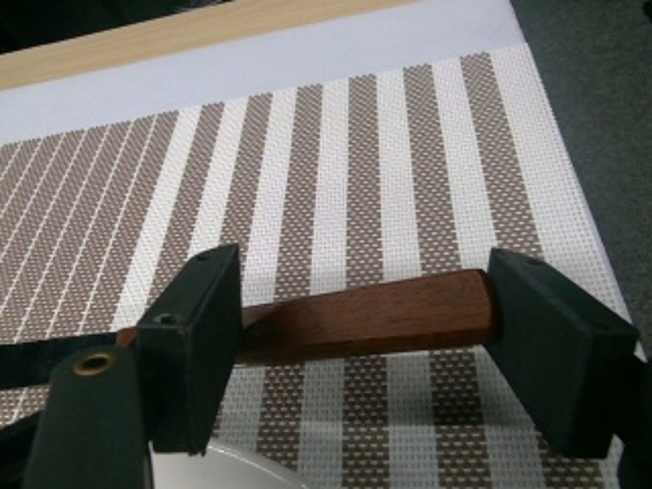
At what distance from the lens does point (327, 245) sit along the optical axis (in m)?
0.146

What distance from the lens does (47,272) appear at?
0.168 metres

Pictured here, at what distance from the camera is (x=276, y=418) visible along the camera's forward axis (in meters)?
0.119

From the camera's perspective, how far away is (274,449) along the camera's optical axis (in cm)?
11.5

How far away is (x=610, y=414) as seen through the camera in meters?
0.068

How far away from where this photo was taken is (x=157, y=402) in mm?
69

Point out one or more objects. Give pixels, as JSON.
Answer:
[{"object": "brown wooden handle", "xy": [367, 316]}]

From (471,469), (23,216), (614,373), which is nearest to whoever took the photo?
(614,373)

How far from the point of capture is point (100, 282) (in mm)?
159

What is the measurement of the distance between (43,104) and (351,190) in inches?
7.48

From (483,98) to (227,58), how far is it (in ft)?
0.423

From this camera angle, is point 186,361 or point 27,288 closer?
point 186,361

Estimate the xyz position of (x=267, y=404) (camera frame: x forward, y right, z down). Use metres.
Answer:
(0.121, -0.016, 0.044)

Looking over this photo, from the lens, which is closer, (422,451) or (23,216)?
(422,451)

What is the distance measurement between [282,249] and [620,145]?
1.151 meters

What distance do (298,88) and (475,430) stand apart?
0.500 feet

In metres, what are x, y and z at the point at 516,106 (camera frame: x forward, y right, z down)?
(0.162, 0.069, -0.050)

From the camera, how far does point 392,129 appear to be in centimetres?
16.9
